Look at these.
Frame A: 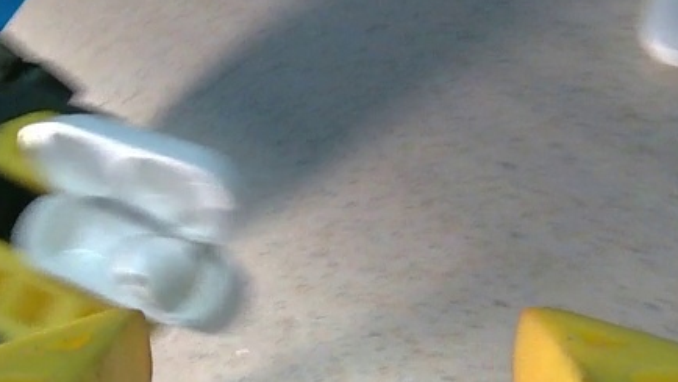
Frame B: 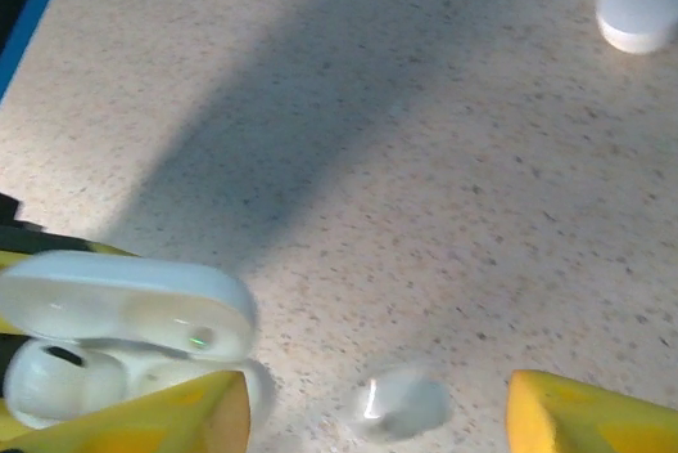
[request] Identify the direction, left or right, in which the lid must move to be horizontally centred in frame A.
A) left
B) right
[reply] B
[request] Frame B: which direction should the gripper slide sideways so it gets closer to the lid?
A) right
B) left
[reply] B
